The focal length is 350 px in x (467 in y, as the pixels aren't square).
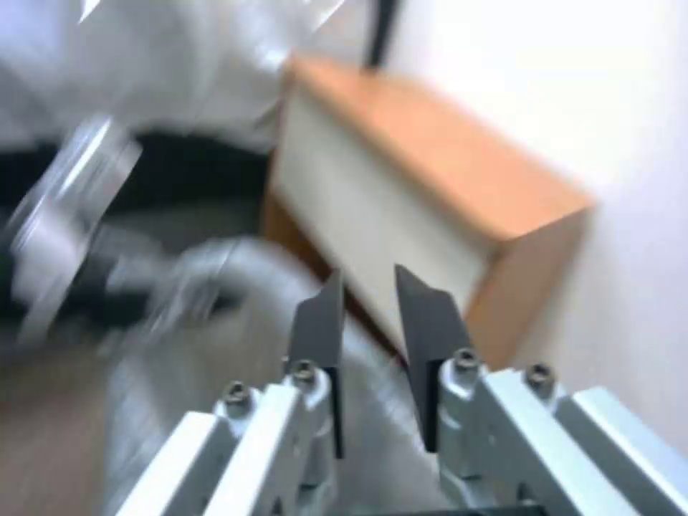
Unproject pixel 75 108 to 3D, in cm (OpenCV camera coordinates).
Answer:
(-31.1, -13.3, 40.5)

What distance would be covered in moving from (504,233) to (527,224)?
59mm

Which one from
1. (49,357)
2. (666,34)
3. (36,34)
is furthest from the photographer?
(49,357)

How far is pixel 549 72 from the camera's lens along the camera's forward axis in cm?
56.1

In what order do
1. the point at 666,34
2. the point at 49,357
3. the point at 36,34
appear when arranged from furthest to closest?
the point at 49,357, the point at 666,34, the point at 36,34

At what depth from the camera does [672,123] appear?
465 mm

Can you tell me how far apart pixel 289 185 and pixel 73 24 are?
0.297 m

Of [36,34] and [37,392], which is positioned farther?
[37,392]

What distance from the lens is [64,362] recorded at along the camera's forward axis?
1.918ft

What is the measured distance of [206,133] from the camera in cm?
55.5

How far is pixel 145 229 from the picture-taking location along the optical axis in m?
0.600

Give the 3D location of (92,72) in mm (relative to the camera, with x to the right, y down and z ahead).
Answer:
(-284, -161, 395)

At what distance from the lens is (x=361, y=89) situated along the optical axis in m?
0.522

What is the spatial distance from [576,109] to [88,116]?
687mm

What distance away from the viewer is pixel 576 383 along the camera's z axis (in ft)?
1.936

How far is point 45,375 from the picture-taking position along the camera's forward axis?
56.4cm

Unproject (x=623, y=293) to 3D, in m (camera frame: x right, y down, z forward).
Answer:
(0.433, 0.039, 0.526)

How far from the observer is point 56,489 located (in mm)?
471

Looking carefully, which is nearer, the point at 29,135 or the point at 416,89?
the point at 29,135

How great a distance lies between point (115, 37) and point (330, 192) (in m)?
0.285

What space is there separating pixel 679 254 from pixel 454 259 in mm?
370

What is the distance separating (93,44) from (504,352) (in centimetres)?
65.2

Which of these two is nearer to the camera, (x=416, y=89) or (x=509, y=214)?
(x=509, y=214)
